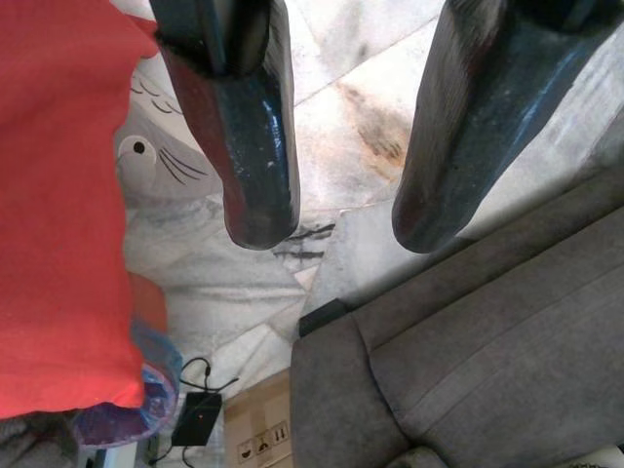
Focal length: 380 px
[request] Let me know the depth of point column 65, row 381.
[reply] About 30.6 cm.
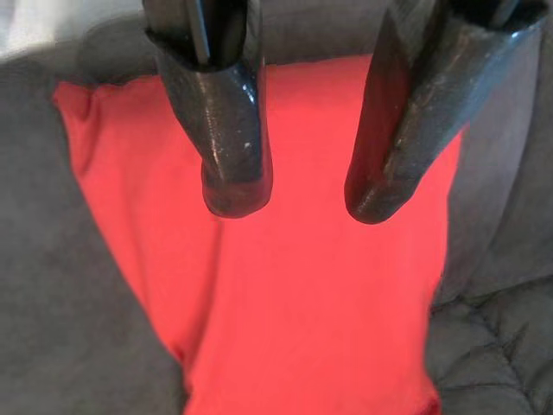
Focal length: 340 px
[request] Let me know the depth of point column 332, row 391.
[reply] About 43.0 cm.
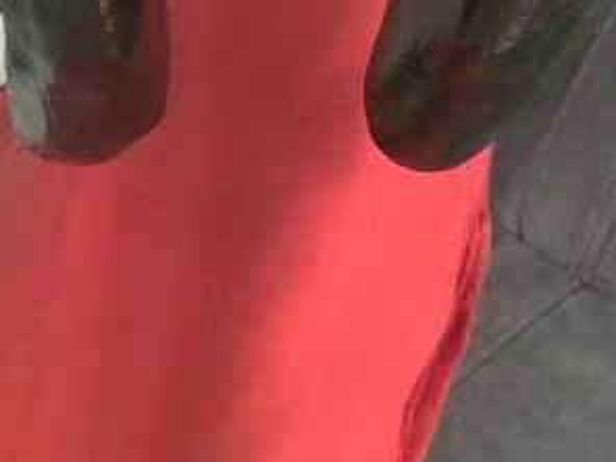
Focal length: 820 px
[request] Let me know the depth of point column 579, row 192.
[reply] About 39.7 cm.
